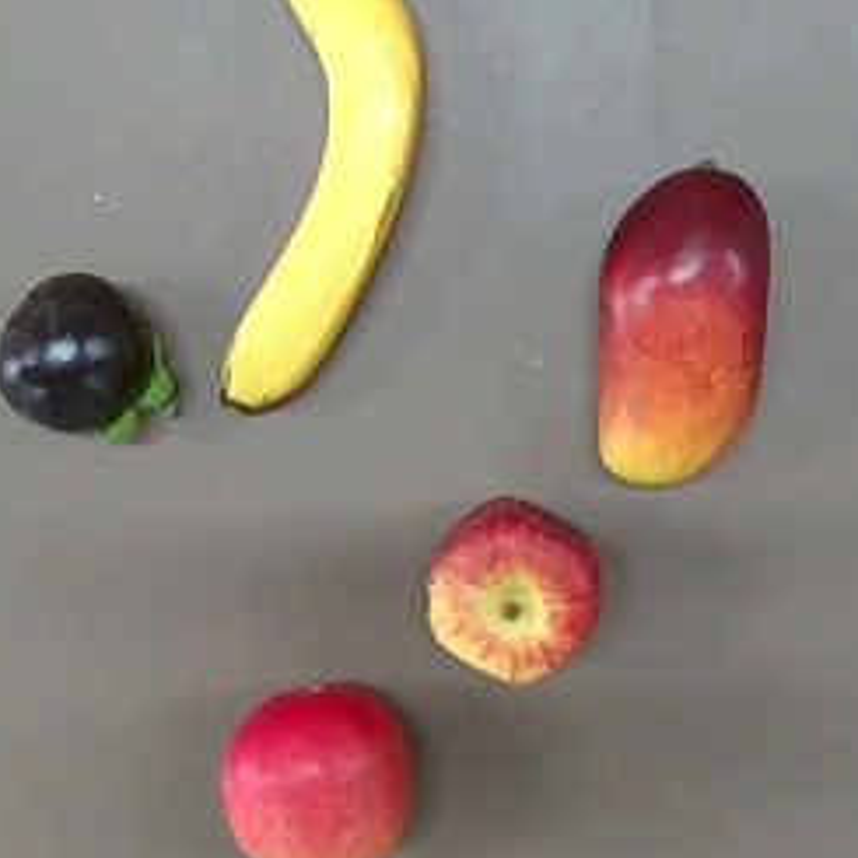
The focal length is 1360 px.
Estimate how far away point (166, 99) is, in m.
0.547
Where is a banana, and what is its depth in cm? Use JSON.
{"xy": [348, 8], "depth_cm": 51.0}
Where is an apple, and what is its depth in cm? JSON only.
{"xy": [513, 569], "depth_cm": 51.6}
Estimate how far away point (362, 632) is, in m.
0.581
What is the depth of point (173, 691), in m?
0.592
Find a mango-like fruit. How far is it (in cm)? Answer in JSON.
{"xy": [691, 243], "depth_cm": 48.9}
